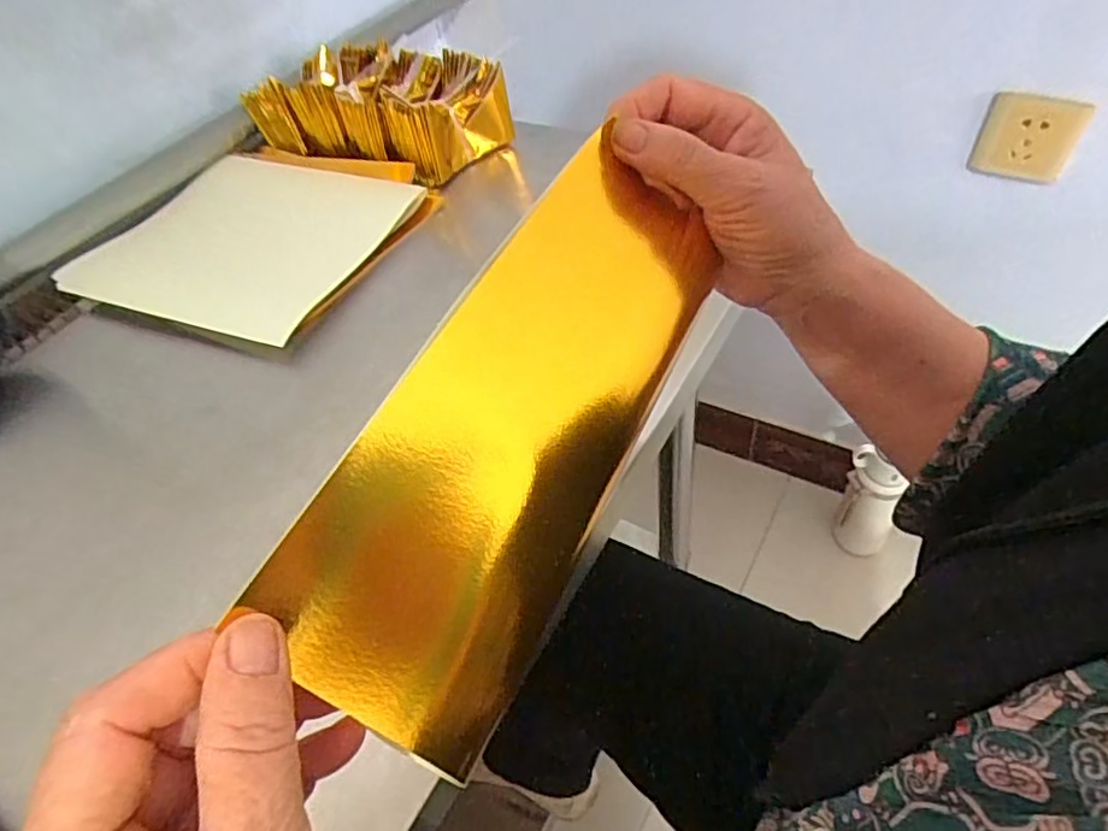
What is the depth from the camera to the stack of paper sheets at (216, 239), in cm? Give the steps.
Opposite edges: (52, 277), (424, 190)
Physical size parallel to the image plane: about 34.5 cm
Size in pixels = sqrt((424 - 52)^2 + (277 - 190)^2) = 382 px
Focal length: about 680 px
Distance = focal length * physical size / size in pixels = 680 * 34.5 / 382 = 61.4 cm
